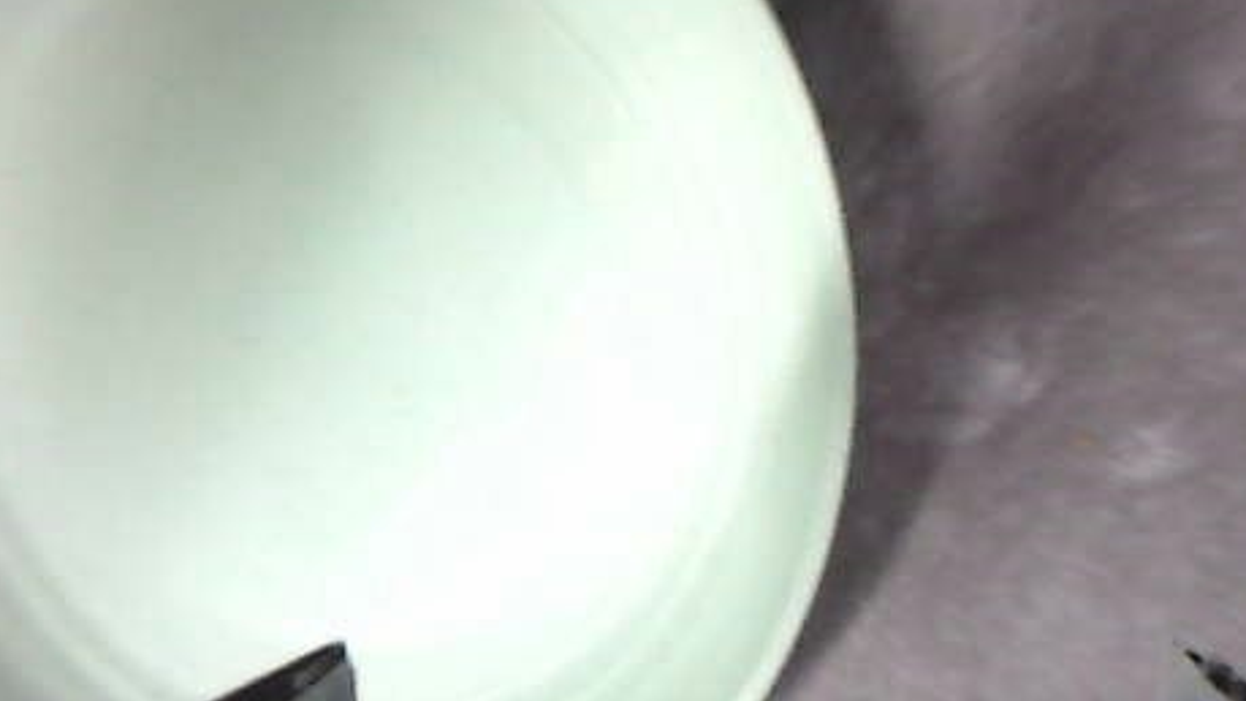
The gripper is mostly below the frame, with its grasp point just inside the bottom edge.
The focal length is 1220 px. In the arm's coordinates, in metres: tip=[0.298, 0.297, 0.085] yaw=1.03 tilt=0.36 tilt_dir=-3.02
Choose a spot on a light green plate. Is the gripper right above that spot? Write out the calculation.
Light green plate: at (356, 338)
Spot straight below the gripper: (874, 564)
Error right in the picture: about -0.092 m
Error up in the picture: about 0.035 m
Picture right, in the arm's axes = (cos(yaw), sin(yaw)) = (cos(1.03), sin(1.03)) = (0.515, 0.857)
Picture up, in the arm's axes = (-sin(yaw), cos(yaw)) = (-0.857, 0.515)
Move = error right * picture right + error up * picture up = -0.092 * (0.515, 0.857) + 0.035 * (-0.857, 0.515) = (-0.077, -0.061) m
Goal = tip + move = (0.298, 0.297) + (-0.077, -0.061) = (0.221, 0.236) m
Distance to move = sqrt((-0.077)^2 + (-0.061)^2) = 0.098 m
Lined up (within 0.02 m)? 0.098 >= 0.02, so no
